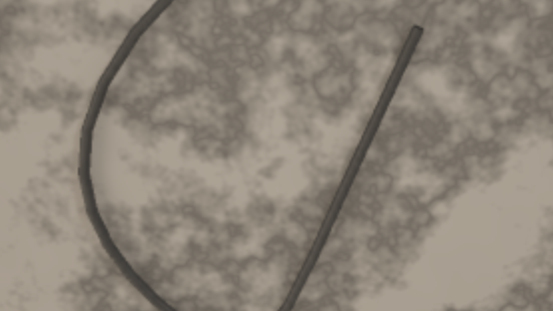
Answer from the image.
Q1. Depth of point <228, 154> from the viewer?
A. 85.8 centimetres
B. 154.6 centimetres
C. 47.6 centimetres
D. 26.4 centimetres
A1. D

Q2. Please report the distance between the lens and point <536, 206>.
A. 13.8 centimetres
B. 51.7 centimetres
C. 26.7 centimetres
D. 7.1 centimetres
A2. C

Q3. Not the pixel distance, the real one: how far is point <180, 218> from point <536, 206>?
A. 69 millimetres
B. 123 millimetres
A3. B

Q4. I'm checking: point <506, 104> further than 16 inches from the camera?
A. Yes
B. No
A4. B

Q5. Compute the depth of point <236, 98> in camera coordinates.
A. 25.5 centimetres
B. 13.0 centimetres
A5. A

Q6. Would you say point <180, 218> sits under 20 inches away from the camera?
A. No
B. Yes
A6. B

